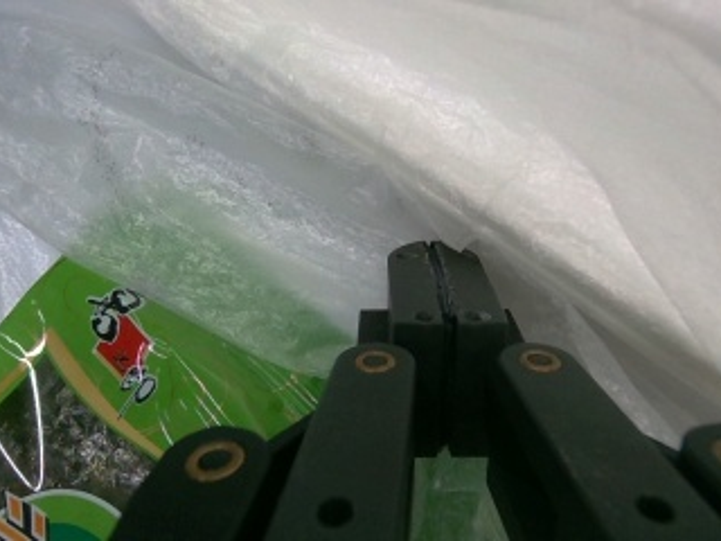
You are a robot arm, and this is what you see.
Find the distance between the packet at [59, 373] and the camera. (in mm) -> 108 mm
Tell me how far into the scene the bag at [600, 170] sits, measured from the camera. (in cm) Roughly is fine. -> 10 cm
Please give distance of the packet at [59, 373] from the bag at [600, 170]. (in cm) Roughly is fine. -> 12 cm
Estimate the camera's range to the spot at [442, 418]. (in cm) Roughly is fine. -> 8 cm
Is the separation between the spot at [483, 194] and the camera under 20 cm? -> Yep
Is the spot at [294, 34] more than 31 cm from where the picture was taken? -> Nope
